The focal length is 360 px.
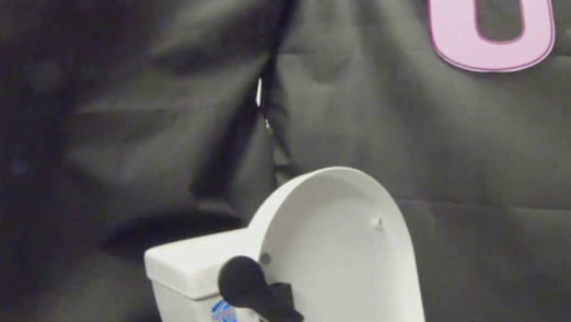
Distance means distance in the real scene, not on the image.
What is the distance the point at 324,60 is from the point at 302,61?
0.169 feet

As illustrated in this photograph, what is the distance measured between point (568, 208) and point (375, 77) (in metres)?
0.524

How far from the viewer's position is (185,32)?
58.3 centimetres

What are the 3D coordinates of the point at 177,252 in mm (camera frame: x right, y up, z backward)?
(-112, -96, -338)

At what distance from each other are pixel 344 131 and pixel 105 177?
0.510 m

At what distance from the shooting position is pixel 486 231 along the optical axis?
0.618m

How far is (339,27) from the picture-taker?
808 mm

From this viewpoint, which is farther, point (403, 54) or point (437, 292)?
point (403, 54)

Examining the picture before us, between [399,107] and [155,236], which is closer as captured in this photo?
[155,236]

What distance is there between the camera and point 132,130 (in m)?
0.488

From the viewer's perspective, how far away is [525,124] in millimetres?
596

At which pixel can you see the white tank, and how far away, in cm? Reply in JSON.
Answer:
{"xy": [185, 265], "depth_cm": 31.2}

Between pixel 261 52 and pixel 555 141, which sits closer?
pixel 555 141

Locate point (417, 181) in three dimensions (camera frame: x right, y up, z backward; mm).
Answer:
(268, -45, -696)

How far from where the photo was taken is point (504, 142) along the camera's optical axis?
0.615m

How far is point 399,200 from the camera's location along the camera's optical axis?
710 millimetres

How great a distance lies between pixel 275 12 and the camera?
753 mm

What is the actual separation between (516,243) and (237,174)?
58.4 cm
